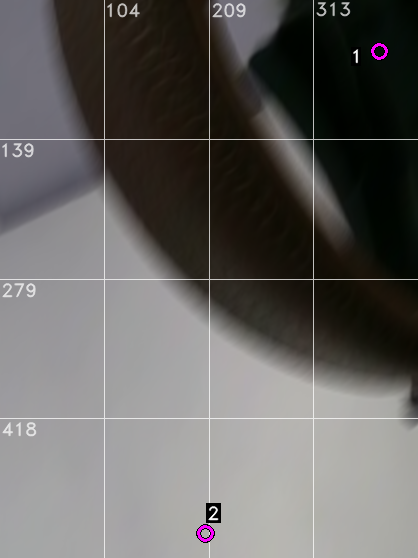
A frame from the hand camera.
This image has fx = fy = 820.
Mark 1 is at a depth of 25.2 cm.
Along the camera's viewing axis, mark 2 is 48.0 cm out.
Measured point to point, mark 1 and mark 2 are 32.2 cm apart.
